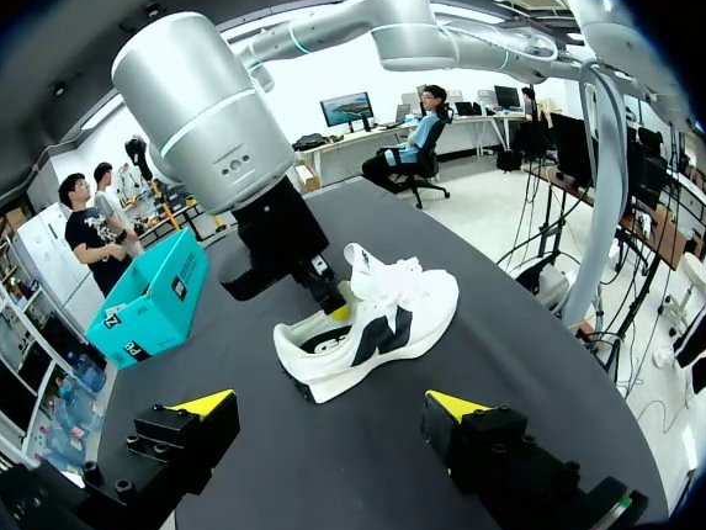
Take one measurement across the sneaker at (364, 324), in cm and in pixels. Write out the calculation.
True size ≈ 24.2 cm
Edges: (303, 392), (418, 265)
Apparent size = √((418 - 303)² + (392 - 265)²) = 171 px
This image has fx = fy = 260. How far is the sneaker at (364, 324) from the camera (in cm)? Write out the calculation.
Depth = focal length × true size / apparent size = 260 × 24.2 / 171 = 36.8 cm
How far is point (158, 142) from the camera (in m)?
0.141
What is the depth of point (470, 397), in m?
0.282
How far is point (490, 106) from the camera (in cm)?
258.7
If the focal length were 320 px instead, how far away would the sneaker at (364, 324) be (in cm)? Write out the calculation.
Depth = focal length × true size / apparent size = 320 × 24.2 / 171 = 45.3 cm
